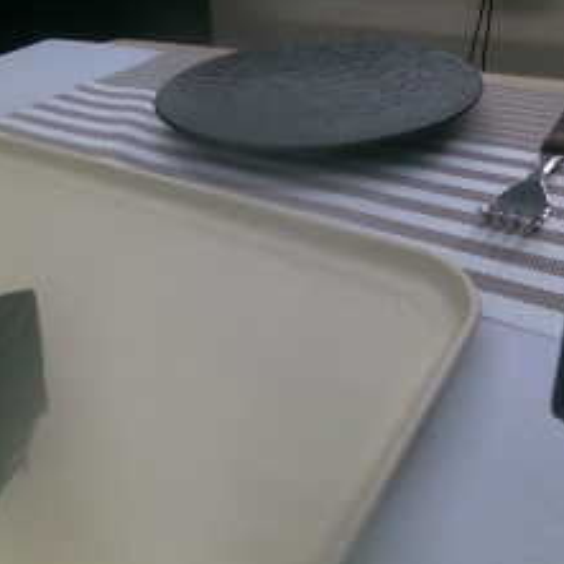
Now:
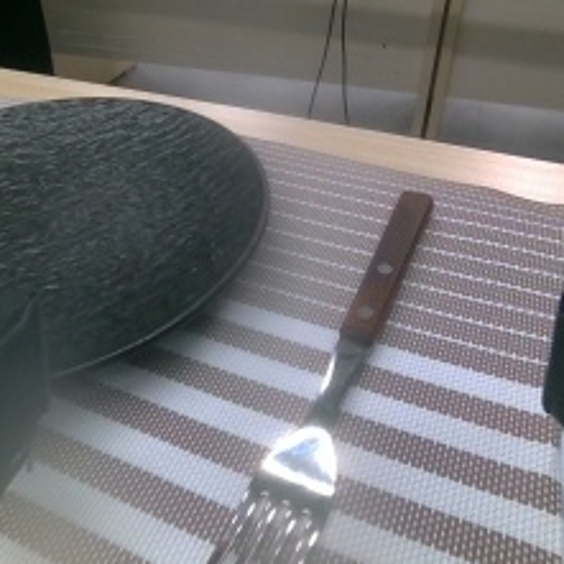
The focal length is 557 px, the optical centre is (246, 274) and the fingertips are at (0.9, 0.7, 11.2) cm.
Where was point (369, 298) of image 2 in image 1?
[561, 130]
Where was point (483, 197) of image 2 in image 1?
out of view
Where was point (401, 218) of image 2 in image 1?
out of view
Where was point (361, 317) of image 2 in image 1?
[556, 137]
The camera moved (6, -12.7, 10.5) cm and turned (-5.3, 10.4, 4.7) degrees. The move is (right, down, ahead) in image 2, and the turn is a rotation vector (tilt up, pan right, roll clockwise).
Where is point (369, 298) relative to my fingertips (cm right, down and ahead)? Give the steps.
Same point in image 1: (561, 130)
Lens distortion: small
Without the rotation = (561, 130) rotated by (5.3, -10.4, -4.7) degrees = (432, 67)
Parallax in y = 67 - 298 = -231 px
Pixels from centre = 67 - 274 = -207 px
Depth = (focal length * move down - pixels from centre * move ahead) / parallax = (557 * (-12.7) - (-207) * 10.5) / (-231) = (-7073.9 - (-2173.5)) / (-231) = -4900.4 / (-231) = 21.2 cm
Right of the camera = (x - centre x) * depth / focal length = (369 - 246) * 21.2 / 557 = 4.7 cm
Down from the camera = (y - centre y) * depth / focal length = (298 - 274) * 21.2 / 557 = 0.9 cm
From the fingertips = (right, down, depth) - fingertips = (4.7, 0.9, 21.2) - (0.9, 0.7, 11.2) = (3.8, 0.2, 10.0) cm
If I closed now, would that point be between the fingertips? no
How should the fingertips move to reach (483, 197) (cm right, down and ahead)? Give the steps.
Same point in image 1: out of view, so can't triangulate
Depth ~ 27.8 cm
Right of the camera = (x - centre x) * depth / focal length = (483 - 246) * 27.8 / 557 = 11.8 cm
Down from the camera = (y - centre y) * depth / focal length = (197 - 274) * 27.8 / 557 = -3.8 cm
From the fingertips = (right, down, depth) - fingertips = (11.8, -3.8, 27.8) - (0.9, 0.7, 11.2) = (10.9, -4.5, 16.6) cm
If I closed now, would that point be between the fingertips? no
